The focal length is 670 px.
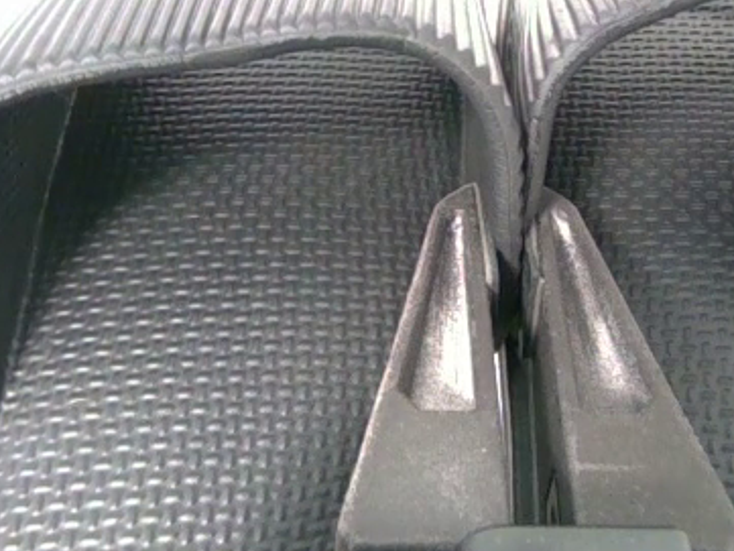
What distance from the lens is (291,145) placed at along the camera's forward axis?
149 mm

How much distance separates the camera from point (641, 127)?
148mm

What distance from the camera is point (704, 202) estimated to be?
0.141m

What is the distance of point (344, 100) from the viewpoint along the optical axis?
15.2 centimetres

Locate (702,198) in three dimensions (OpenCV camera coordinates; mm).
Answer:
(75, -17, 141)

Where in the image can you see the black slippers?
(277, 346)

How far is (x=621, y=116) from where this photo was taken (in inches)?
5.89

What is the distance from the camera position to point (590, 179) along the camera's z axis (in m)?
0.149

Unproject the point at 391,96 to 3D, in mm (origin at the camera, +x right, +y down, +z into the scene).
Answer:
(6, -41, 153)

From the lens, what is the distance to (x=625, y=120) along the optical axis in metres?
0.149

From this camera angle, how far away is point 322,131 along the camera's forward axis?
14.9 centimetres
